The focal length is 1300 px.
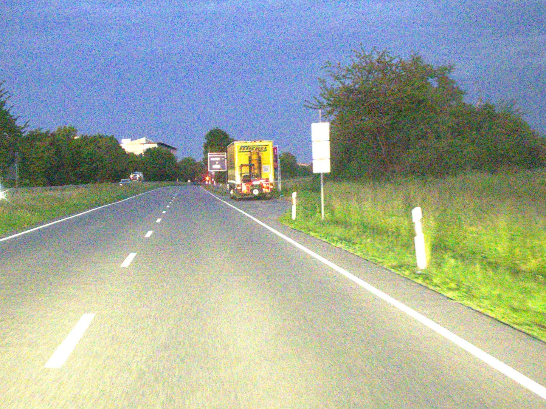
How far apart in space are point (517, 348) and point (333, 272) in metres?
9.00

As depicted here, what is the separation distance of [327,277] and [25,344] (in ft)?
28.1

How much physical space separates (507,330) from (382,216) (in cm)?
2523

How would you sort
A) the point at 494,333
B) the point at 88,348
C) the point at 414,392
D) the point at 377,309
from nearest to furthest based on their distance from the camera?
the point at 414,392
the point at 88,348
the point at 494,333
the point at 377,309

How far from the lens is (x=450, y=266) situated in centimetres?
2205

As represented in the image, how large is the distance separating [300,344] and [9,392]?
11.4ft

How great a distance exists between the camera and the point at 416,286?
1810 cm

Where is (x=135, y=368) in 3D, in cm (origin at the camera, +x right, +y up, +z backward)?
(-112, -132, -1051)

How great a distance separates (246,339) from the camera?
12.5 meters

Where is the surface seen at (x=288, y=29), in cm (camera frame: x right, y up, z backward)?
(53, 589, -4377)

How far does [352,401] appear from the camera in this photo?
29.7ft

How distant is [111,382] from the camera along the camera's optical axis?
32.1 feet

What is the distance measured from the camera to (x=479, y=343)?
475 inches

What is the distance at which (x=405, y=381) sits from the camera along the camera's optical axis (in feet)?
32.4

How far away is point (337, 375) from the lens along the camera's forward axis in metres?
10.2

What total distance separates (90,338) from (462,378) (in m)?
4.06

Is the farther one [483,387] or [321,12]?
[321,12]

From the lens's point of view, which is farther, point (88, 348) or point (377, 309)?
point (377, 309)

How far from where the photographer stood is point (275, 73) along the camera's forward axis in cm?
4413

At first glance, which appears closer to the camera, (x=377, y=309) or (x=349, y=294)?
(x=377, y=309)

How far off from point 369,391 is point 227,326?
4.08 m

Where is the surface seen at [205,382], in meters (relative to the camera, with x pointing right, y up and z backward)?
(-0.51, -1.35, -9.84)

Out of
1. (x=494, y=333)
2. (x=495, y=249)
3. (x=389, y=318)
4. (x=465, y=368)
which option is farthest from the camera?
(x=495, y=249)
